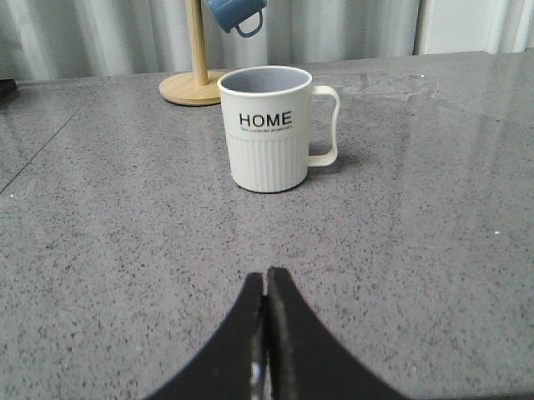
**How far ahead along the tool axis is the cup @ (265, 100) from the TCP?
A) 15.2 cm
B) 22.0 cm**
B

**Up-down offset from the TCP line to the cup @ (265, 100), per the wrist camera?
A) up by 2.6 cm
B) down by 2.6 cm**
A

